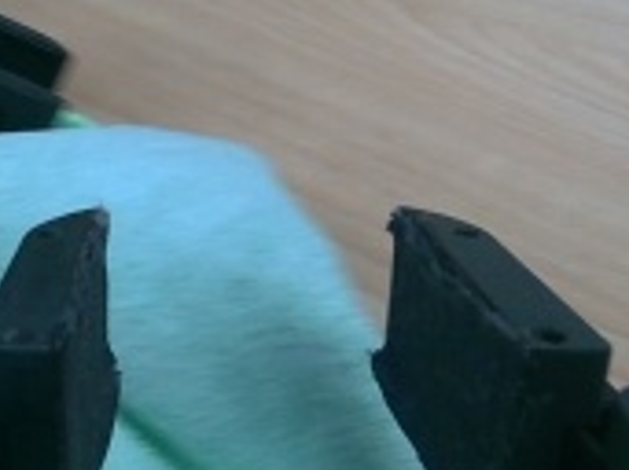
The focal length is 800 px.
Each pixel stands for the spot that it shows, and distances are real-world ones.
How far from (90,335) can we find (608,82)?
225 mm

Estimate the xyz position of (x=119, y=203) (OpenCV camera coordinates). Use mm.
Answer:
(-46, -7, 184)

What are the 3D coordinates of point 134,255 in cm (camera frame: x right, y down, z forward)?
(-4.0, 0.5, 17.5)

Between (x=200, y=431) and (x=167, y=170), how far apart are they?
62 mm

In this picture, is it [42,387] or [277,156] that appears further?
[277,156]

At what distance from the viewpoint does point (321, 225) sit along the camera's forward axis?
0.238 meters

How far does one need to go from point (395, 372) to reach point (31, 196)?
4.65 inches

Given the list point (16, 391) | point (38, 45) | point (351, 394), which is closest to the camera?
point (16, 391)

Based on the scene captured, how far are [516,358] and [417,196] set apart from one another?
16.7cm

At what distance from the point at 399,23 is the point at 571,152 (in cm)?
8.9

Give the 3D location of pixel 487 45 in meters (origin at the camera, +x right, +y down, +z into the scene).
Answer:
(0.058, -0.066, 0.289)

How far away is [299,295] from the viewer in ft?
0.562

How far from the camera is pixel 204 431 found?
16.7 cm

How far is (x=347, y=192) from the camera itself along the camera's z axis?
0.809 feet

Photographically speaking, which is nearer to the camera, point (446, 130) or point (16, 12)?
point (446, 130)

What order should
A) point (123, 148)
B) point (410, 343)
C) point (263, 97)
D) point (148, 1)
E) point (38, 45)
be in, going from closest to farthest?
point (410, 343) < point (123, 148) < point (38, 45) < point (263, 97) < point (148, 1)

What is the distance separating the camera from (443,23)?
30.1 centimetres

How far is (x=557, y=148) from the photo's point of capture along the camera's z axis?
0.821ft

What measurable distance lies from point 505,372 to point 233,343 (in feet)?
0.314

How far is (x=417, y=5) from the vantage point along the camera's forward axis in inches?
12.27

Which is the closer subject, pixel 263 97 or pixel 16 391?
pixel 16 391

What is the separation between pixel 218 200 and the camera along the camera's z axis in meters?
0.183

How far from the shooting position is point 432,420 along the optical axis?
3.73 inches
